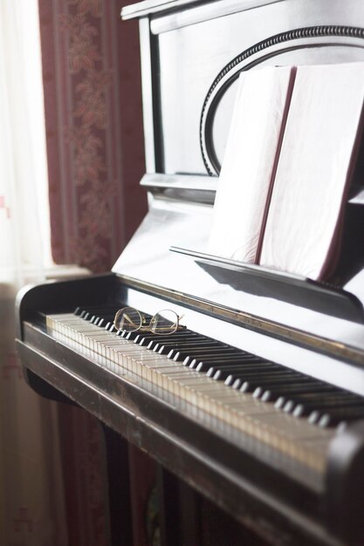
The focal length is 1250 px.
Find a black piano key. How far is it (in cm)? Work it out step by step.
Pixel: (293, 390)
Opposite edges: (261, 397), (334, 387)
Span in the image = √((334 − 261)² + (397 − 387)²) = 74 px
Actual span ≈ 8.9 cm
Depth = focal length × actual span ÷ span in the image = 1250 × 8.9 ÷ 74 = 150.3 cm
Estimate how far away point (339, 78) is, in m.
1.603
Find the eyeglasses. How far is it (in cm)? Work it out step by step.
Pixel: (141, 324)
Opposite edges: (113, 319), (185, 326)
Span in the image = √((185 − 113)² + (326 − 319)²) = 72 px
Actual span ≈ 10.8 cm
Depth = focal length × actual span ÷ span in the image = 1250 × 10.8 ÷ 72 = 187.5 cm
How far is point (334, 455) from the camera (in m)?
1.297
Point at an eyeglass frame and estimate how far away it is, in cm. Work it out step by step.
Pixel: (147, 326)
Opposite edges: (113, 318), (185, 326)
Span in the image = √((185 − 113)² + (326 − 318)²) = 72 px
Actual span ≈ 10.7 cm
Depth = focal length × actual span ÷ span in the image = 1250 × 10.7 ÷ 72 = 185.8 cm
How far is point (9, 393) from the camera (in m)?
2.423
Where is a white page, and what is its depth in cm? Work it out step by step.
Pixel: (250, 162)
Opposite edges: (229, 256), (271, 66)
Span in the image = √((271 − 229)² + (256 − 66)²) = 195 px
Actual span ≈ 27.2 cm
Depth = focal length × actual span ÷ span in the image = 1250 × 27.2 ÷ 195 = 174.4 cm
